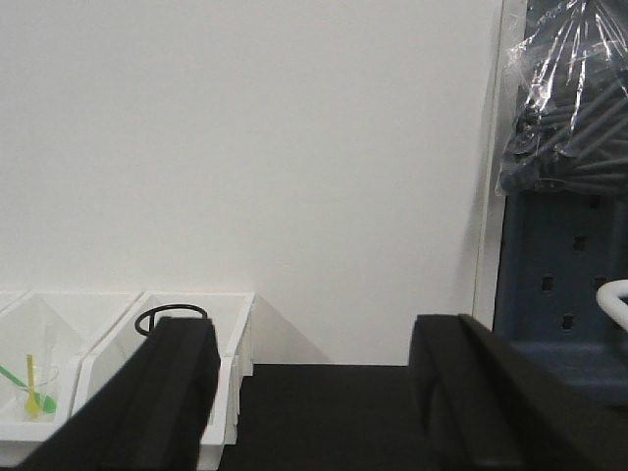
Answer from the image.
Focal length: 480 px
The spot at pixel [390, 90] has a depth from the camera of 63 cm.
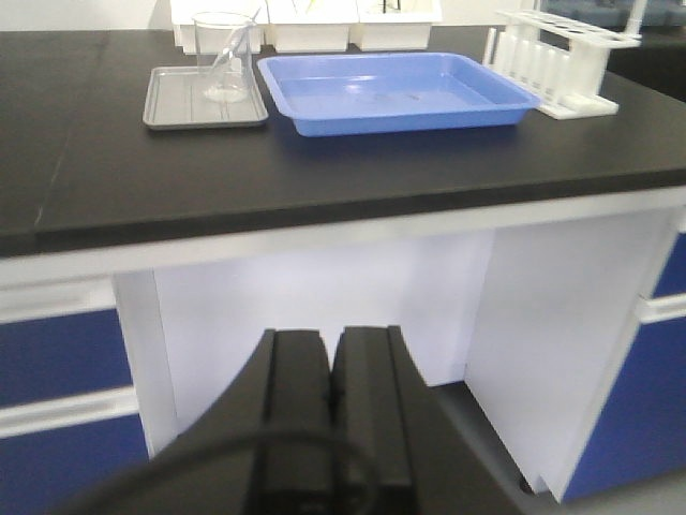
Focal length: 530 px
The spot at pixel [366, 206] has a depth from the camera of 49 cm.
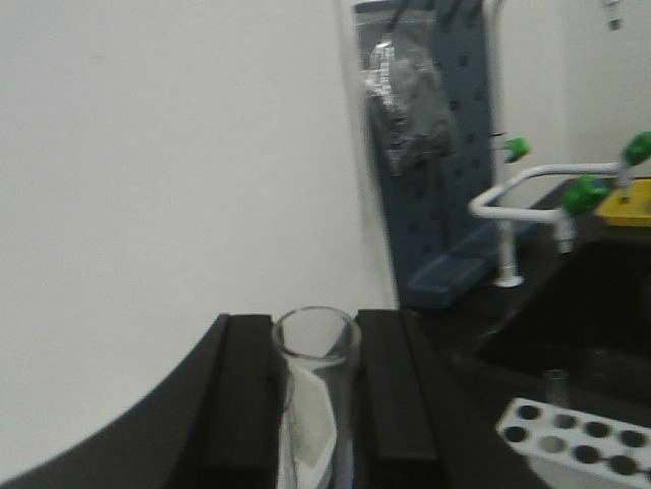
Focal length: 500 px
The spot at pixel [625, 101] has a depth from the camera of 133 cm.
